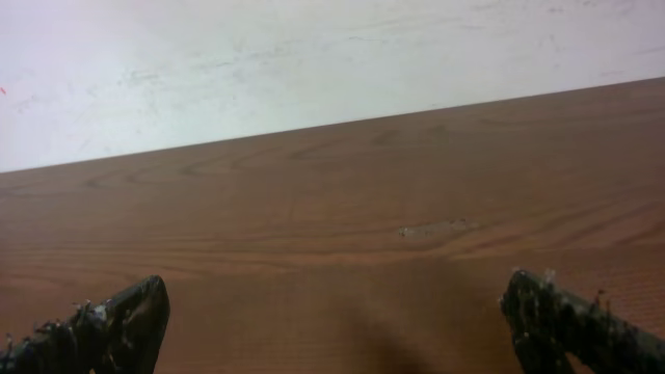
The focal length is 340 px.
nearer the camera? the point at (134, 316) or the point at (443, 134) point at (134, 316)
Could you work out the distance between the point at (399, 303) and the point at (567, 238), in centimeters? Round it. 17
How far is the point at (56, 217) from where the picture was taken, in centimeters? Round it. 53
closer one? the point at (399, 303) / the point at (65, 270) point at (399, 303)
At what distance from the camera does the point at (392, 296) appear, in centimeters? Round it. 29
